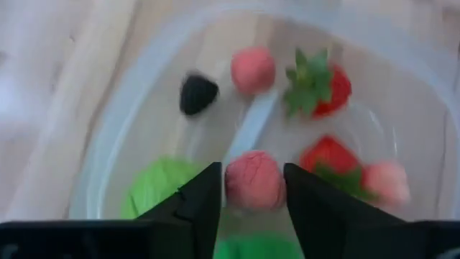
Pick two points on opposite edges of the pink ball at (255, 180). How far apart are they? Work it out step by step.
True size ≈ 2.5 cm
Edges: (255, 150), (255, 209)
Size in pixels = 209 − 150 = 59 px
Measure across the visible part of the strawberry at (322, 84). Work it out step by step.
True size ≈ 3.2 cm
Edges: (290, 81), (350, 87)
Size in pixels = √((350 − 290)² + (87 − 81)²) = 60 px
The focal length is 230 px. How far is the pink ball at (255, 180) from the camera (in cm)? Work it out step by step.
Distance = focal length × true size ÷ size in pixels = 230 × 2.5 ÷ 59 = 9.7 cm
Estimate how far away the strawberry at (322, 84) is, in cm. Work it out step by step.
Distance = focal length × true size ÷ size in pixels = 230 × 3.2 ÷ 60 = 12.3 cm
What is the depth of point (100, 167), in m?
0.150
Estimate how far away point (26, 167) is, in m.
0.151
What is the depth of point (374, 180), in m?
0.116
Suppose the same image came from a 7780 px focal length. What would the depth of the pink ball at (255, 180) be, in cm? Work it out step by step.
Distance = focal length × true size ÷ size in pixels = 7780 × 2.5 ÷ 59 = 329.7 cm
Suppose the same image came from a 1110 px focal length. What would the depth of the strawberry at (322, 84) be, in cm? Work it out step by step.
Distance = focal length × true size ÷ size in pixels = 1110 × 3.2 ÷ 60 = 59.2 cm
